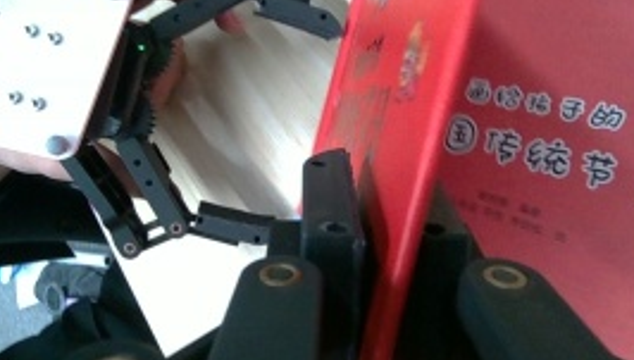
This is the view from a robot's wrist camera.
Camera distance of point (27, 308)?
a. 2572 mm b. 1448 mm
b
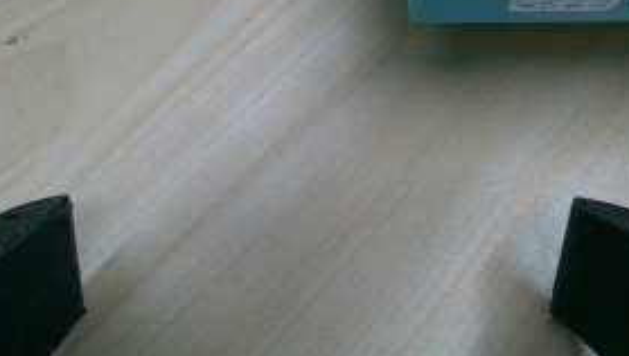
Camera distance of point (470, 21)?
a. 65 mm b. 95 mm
b
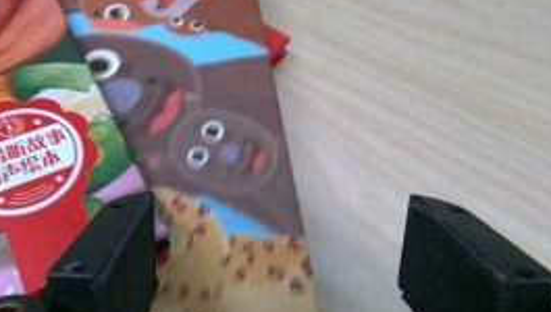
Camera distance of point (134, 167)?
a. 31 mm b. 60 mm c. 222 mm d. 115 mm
d
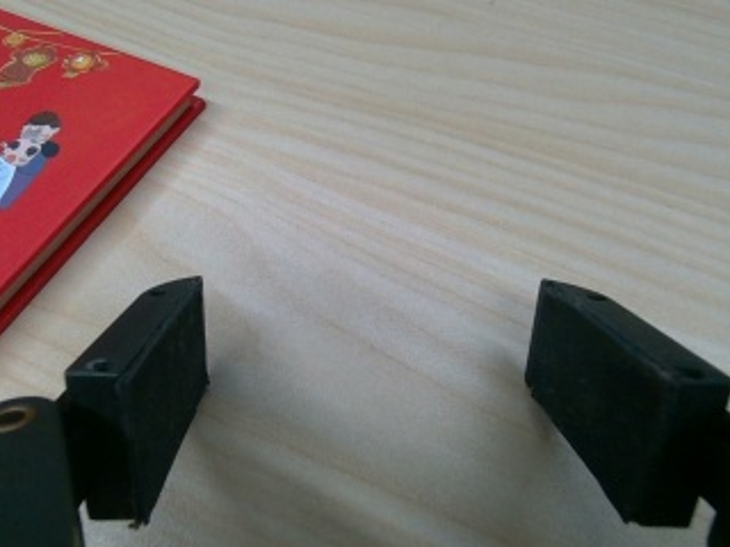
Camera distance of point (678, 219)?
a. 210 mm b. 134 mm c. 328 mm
b
